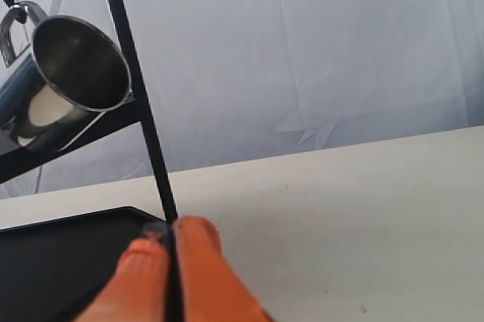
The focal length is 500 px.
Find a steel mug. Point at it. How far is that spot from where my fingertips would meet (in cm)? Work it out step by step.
Where the fingertips would meet: at (175, 257), depth ≈ 12.0 cm
Steel mug: at (70, 77), depth ≈ 35.9 cm
Forward = object depth - fingertip depth = 35.9 - 12.0 = 23.9 cm
Right of the fingertips ≈ -7.7 cm
Down from the fingertips ≈ -6.6 cm
Total distance = √(forward² + right² + down²) = √(23.9² + (-7.7)² + (-6.6)²) = 26.0 cm
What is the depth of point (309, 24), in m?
0.67
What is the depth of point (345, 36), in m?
0.67
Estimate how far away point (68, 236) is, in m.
0.61
